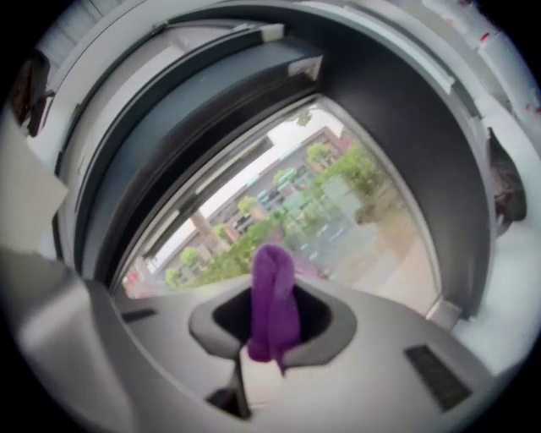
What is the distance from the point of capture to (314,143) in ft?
0.52

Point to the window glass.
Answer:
[330,211]

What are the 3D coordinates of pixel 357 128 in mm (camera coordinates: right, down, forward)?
(118, -120, 137)

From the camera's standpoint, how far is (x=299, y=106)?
0.504ft

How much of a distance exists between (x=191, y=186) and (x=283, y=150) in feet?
0.44

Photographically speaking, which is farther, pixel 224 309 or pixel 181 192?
pixel 181 192

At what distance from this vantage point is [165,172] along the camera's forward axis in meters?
0.12

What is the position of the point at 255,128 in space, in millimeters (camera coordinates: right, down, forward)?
(-23, -116, 151)

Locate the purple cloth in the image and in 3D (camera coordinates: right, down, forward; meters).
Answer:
(275, 304), at (0.002, 0.063, 0.078)

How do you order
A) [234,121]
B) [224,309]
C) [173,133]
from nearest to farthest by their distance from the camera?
[224,309], [173,133], [234,121]

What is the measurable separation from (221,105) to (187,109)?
0.04 metres

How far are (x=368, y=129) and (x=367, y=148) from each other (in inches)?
1.05

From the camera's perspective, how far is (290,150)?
0.16 metres

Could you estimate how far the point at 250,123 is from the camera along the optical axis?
14.3cm

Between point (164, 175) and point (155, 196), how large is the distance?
34 millimetres

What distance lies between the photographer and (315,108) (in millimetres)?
153

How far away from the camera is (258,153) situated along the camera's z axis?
6.37 inches

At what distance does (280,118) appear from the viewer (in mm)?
158

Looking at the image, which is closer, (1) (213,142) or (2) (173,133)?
(2) (173,133)
